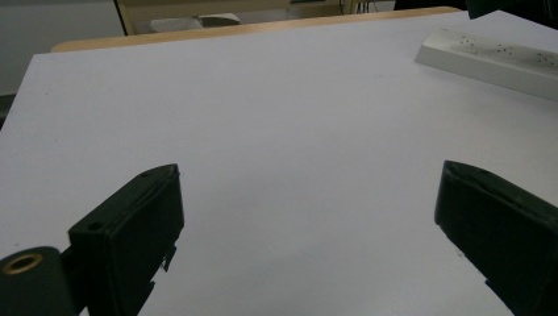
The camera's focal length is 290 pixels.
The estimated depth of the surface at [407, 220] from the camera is nineteen centimetres.
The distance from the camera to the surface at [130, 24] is one hundred twenty-five centimetres.
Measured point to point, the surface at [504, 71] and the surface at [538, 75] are three centimetres apart.
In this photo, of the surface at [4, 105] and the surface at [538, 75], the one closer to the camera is the surface at [538, 75].
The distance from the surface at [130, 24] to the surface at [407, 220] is one hundred forty-three centimetres.
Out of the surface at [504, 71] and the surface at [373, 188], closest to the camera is the surface at [373, 188].
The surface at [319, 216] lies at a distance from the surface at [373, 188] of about five centimetres.
